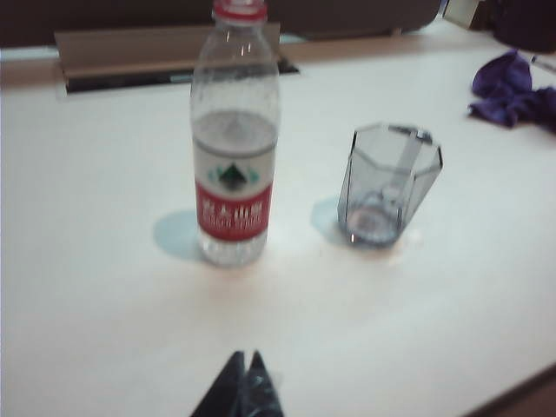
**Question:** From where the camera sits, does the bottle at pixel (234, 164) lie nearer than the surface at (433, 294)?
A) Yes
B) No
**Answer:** A

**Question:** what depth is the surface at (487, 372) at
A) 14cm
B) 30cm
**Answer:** B

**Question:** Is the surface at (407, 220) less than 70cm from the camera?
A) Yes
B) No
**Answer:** A

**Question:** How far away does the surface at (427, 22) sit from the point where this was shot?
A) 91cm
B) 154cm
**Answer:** A

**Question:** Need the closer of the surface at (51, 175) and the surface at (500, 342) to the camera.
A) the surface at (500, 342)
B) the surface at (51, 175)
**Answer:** A

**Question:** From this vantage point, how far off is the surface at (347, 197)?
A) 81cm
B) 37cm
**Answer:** B

